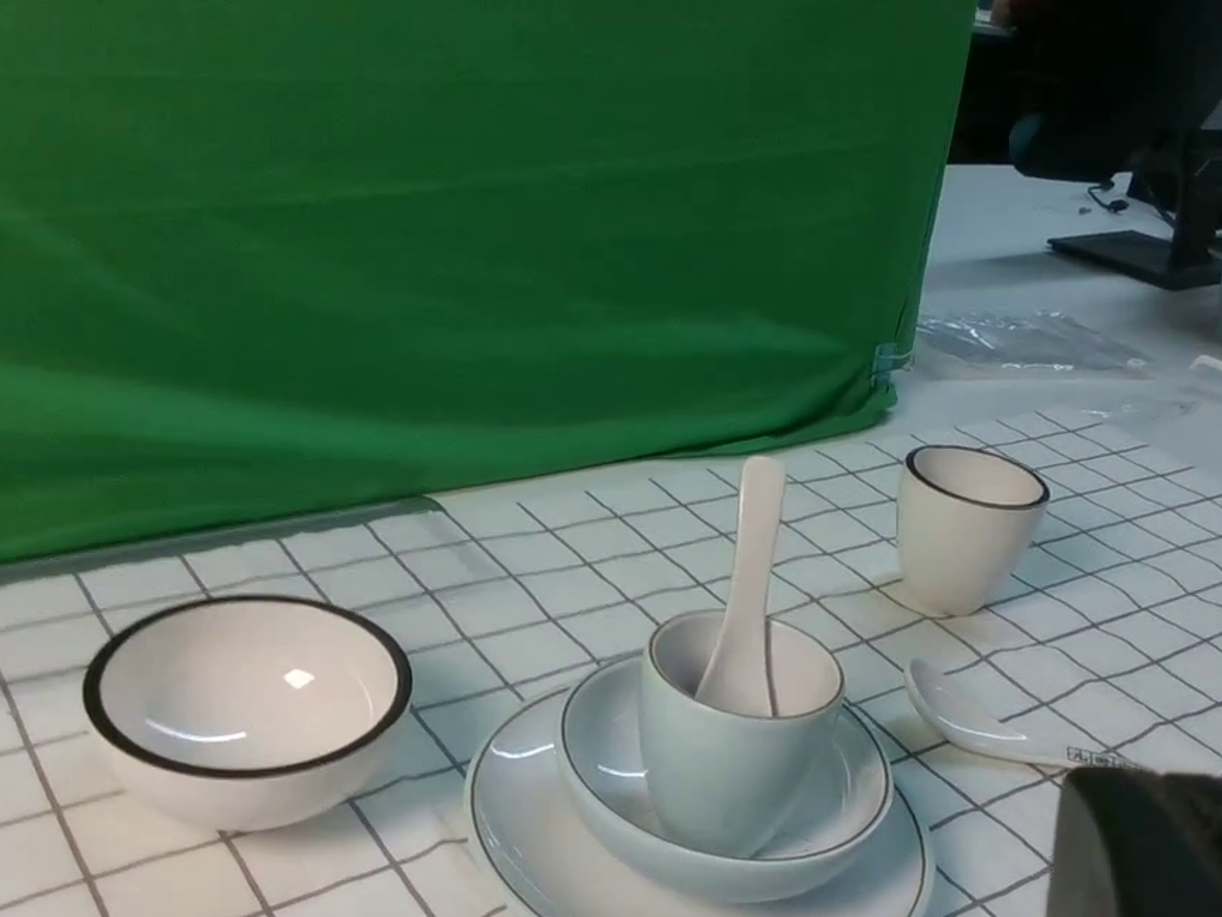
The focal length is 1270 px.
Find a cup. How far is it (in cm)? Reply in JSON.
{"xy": [730, 759], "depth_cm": 43.7}
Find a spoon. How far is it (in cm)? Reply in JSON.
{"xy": [948, 707], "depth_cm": 59.4}
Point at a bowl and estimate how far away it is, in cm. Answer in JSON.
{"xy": [247, 689], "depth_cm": 49.8}
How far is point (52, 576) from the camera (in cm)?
59.1
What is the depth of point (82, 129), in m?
0.545
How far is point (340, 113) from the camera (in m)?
0.608
